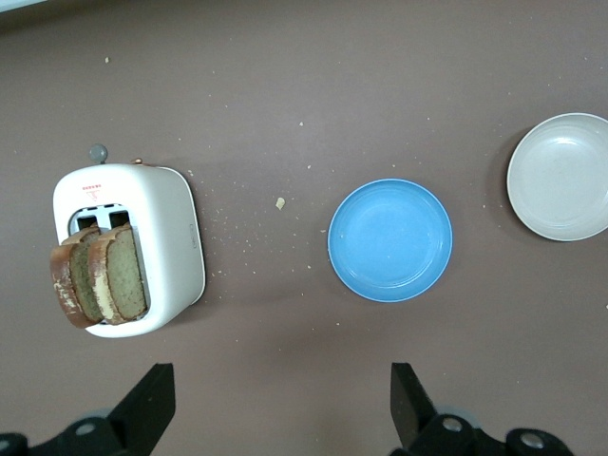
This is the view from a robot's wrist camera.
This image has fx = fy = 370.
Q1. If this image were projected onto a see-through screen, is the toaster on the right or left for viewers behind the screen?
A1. right

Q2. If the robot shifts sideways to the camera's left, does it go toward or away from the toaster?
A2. toward

